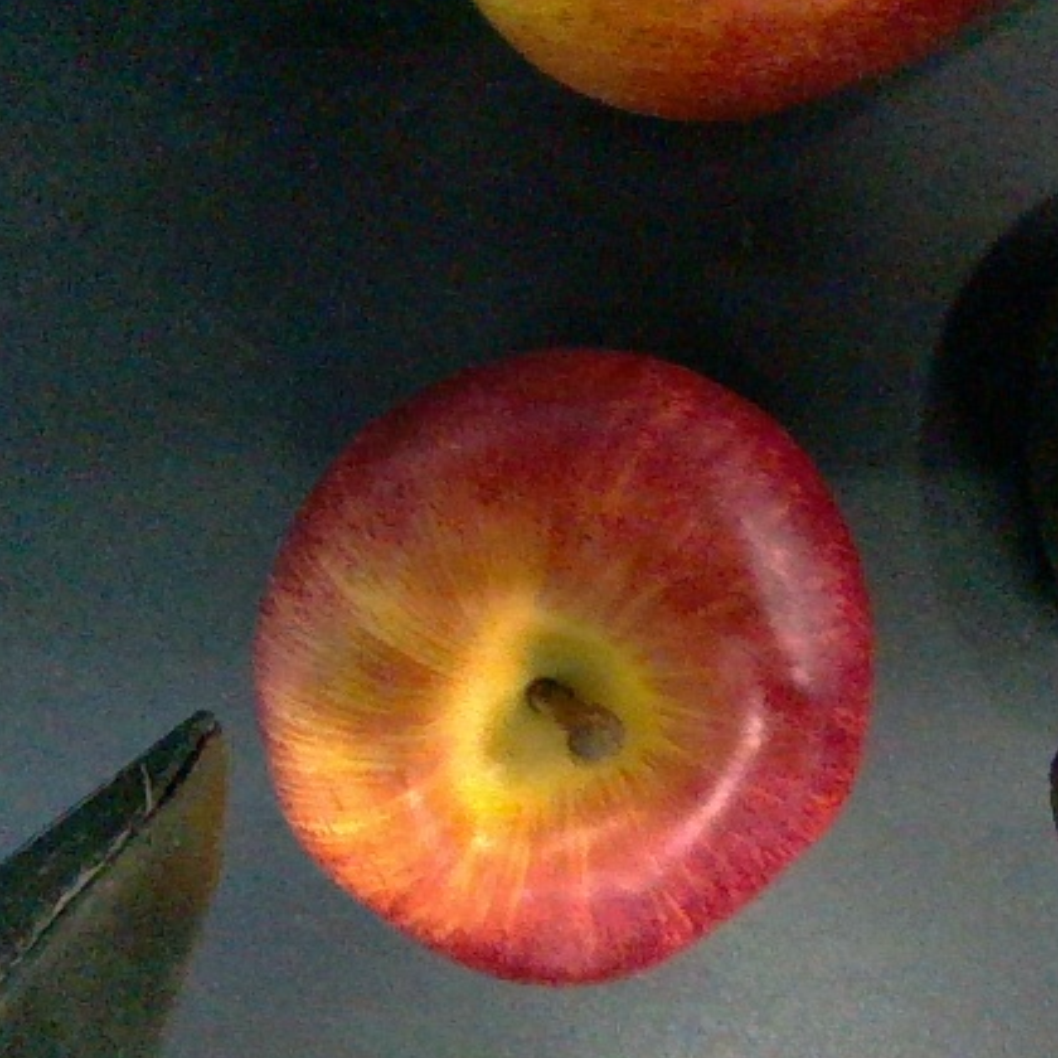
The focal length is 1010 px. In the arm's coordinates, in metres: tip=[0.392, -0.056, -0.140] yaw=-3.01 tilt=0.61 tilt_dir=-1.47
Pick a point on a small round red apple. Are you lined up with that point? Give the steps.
Small round red apple: pixel (563, 661)
Spot straight below the gripper: (629, 747)
Error right in the picture ~ -0.007 m
Error up in the picture ~ 0.009 m
Picture right, in the arm's axes = (cos(yaw), sin(yaw)) = (cos(-3.01), sin(-3.01)) = (-0.991, -0.131)
Picture up, in the arm's axes = (-sin(yaw), cos(yaw)) = (0.131, -0.991)
Move = error right * picture right + error up * picture up = -0.007 * (-0.991, -0.131) + 0.009 * (0.131, -0.991) = (0.008, -0.008) m
New position = tip + move = (0.392, -0.056) + (0.008, -0.008) = (0.400, -0.064) m
Distance to move = sqrt(0.008**2 + (-0.008)**2) = 0.011 m
Lined up (within 0.02 m)? 0.011 < 0.02, so yes
